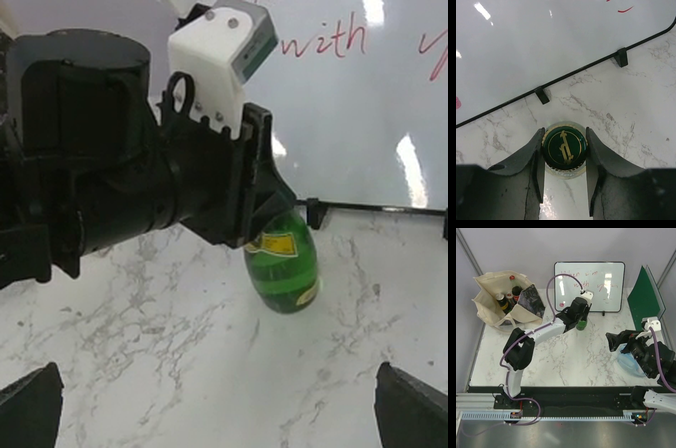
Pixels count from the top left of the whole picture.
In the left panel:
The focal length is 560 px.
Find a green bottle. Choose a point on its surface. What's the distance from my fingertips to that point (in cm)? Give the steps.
Where the fingertips would meet: at (215, 381), depth ≈ 14.9 cm
Green bottle: at (285, 267), depth ≈ 50.0 cm
Forward = object depth - fingertip depth = 50.0 - 14.9 = 35.1 cm
Right of the fingertips ≈ 5.8 cm
Down from the fingertips ≈ -5.3 cm
Distance = sqrt(forward^2 + right^2 + down^2) = sqrt(35.1^2 + 5.8^2 + (-5.3)^2) = 36.0 cm
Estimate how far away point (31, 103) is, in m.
0.261
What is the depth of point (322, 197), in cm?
61.0
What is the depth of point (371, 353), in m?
0.525
